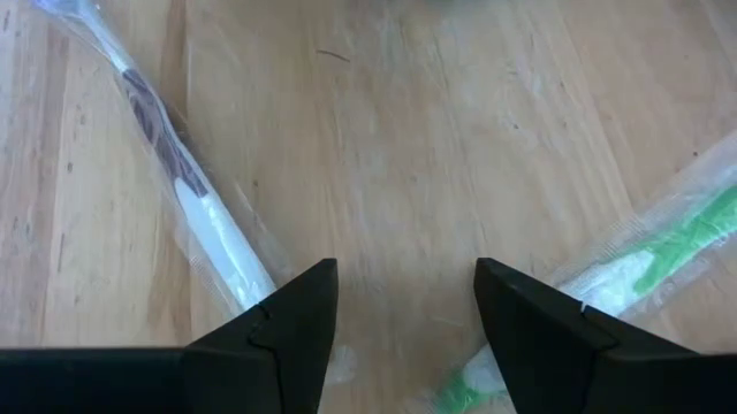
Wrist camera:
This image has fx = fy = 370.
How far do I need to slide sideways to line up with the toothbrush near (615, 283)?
right: 60 mm
